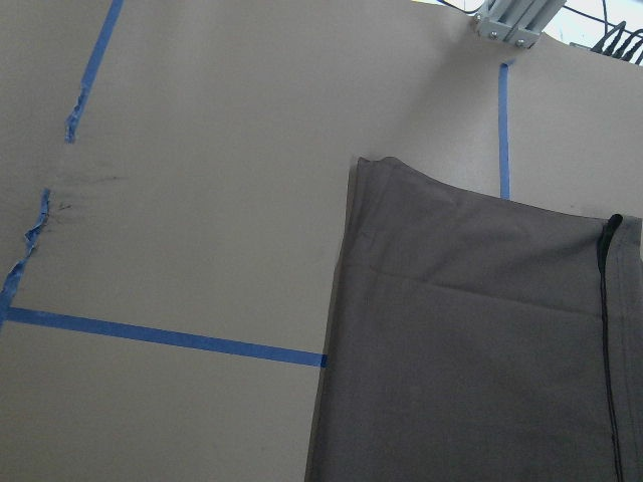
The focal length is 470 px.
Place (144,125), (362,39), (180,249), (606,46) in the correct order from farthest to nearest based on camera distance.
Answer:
(606,46)
(362,39)
(144,125)
(180,249)

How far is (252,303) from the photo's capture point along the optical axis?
1.218 ft

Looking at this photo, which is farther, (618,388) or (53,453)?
(618,388)

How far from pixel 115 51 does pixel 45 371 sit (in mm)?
282

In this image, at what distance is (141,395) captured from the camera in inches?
13.15

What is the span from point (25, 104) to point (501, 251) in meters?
0.435

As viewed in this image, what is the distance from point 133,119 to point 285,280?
19.4cm

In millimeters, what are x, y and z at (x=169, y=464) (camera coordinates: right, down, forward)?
(-106, 153, 323)

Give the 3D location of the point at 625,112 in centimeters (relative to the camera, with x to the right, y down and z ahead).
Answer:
(34.3, -14.8, 52.6)

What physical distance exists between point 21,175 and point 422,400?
0.365 m

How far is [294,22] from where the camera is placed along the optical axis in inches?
18.80

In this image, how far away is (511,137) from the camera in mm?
482

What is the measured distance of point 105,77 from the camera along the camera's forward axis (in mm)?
414

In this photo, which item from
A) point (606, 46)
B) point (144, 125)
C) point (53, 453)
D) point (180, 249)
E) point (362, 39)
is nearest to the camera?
point (53, 453)

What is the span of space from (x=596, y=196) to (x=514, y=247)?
12.1 centimetres

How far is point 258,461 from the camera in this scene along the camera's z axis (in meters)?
0.334

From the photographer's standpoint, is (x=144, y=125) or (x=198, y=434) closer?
(x=198, y=434)

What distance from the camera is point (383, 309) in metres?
0.389

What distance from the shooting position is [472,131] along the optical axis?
1.556 feet

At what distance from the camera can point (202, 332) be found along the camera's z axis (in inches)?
14.03

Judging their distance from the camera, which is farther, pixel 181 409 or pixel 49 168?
pixel 49 168

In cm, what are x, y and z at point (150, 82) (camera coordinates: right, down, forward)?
(-15.5, -14.5, 42.1)

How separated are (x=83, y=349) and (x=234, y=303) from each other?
0.112 metres
